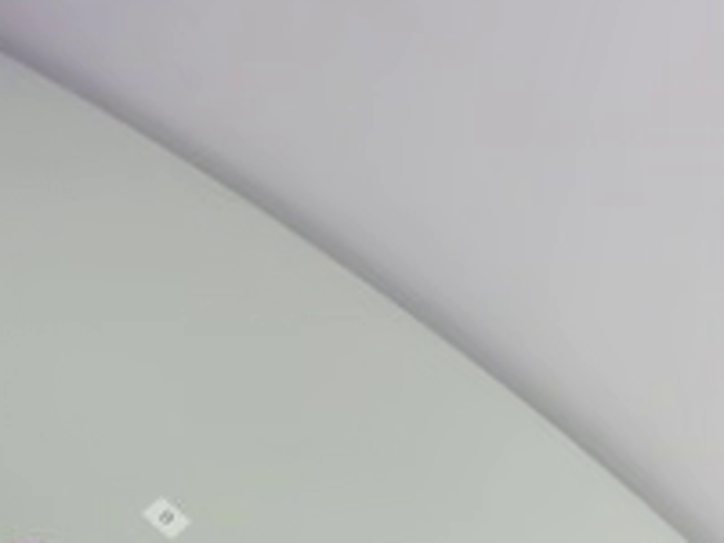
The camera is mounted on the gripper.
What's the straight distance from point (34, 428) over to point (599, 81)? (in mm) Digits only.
372
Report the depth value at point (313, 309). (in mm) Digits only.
523
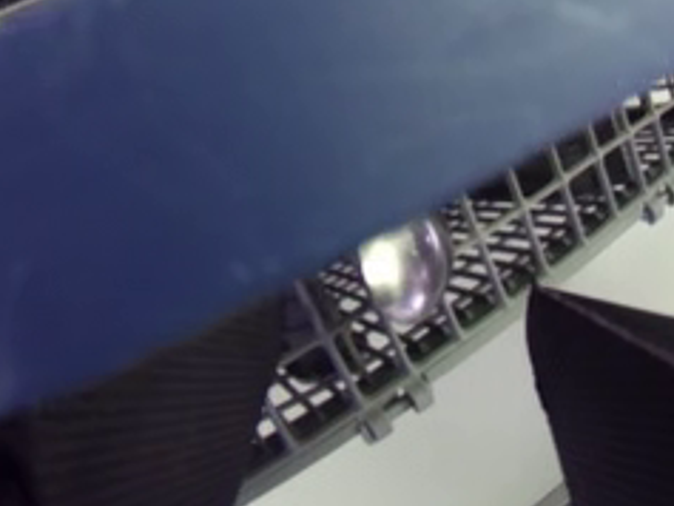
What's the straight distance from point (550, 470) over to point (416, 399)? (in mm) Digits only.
228
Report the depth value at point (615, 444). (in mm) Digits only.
77
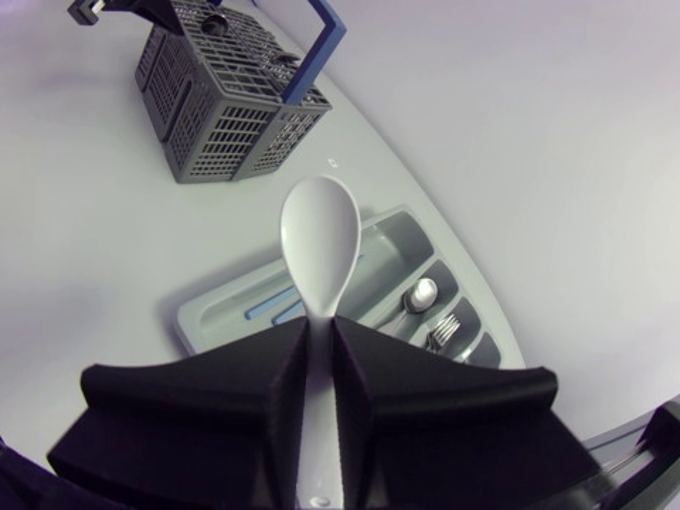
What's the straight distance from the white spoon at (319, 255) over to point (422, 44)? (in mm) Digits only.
709
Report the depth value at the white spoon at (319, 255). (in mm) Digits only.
103
